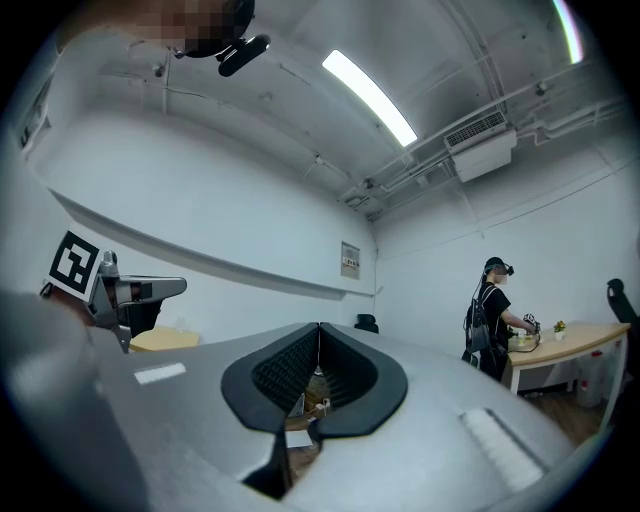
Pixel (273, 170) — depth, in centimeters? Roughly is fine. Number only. 186
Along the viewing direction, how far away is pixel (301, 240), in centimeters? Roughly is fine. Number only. 184
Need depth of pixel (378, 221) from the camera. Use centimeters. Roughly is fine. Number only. 293
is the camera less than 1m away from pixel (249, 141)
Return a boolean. false
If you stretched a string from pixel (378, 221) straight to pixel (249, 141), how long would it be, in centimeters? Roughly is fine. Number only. 265
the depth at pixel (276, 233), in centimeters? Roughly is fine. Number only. 166
